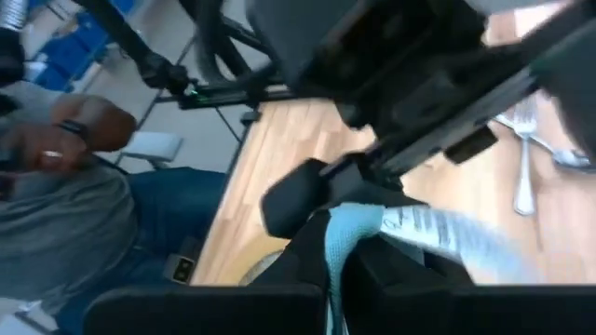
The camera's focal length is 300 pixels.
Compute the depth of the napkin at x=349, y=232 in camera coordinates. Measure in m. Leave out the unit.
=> 0.084
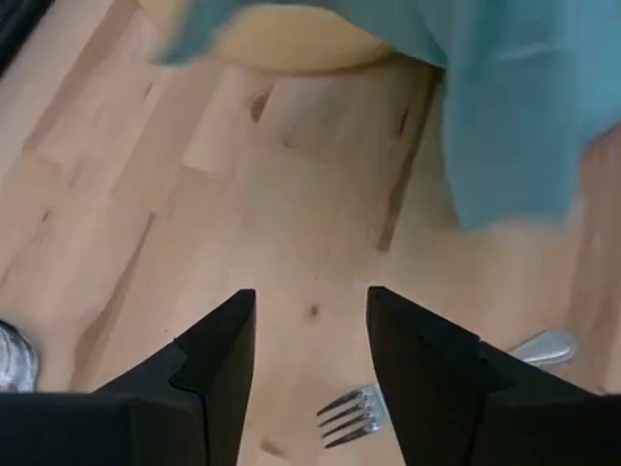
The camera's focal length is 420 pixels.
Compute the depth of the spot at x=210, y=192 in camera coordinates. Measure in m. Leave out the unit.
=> 0.324
